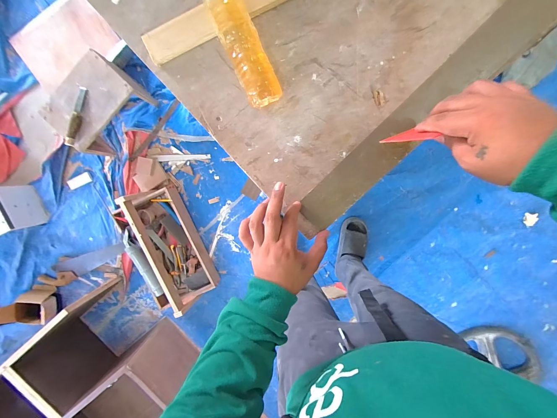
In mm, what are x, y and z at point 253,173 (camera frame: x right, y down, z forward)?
(-38, -55, 404)

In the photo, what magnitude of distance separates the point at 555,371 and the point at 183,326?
169.7 centimetres

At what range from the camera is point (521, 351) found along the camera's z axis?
1195mm

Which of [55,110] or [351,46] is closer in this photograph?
[351,46]

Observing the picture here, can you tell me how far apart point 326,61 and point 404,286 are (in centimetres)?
110.1

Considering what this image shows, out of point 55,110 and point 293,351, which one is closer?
point 293,351

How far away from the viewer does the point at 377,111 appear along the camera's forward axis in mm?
391

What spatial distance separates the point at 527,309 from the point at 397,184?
81.6 centimetres

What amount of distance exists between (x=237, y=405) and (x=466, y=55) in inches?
21.69

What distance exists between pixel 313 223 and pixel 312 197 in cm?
4.1

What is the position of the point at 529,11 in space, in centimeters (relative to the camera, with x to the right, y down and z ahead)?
(35.2, -27.7, 36.9)

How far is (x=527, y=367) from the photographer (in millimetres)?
1186

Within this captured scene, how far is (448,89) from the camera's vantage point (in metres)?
0.389

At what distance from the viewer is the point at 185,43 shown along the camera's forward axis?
38.3cm

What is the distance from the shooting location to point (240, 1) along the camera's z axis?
33.8 cm

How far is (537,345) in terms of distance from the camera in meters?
1.184

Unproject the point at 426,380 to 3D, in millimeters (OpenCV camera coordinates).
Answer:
(142, 164, 253)

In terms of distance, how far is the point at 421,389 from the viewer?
0.241 m

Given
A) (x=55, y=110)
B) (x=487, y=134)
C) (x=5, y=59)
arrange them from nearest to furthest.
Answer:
(x=487, y=134) → (x=55, y=110) → (x=5, y=59)

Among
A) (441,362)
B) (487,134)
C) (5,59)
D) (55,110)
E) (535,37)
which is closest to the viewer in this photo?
(487,134)

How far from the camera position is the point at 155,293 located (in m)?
1.082

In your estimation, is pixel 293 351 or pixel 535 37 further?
pixel 293 351

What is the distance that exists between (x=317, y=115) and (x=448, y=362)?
1.136 feet
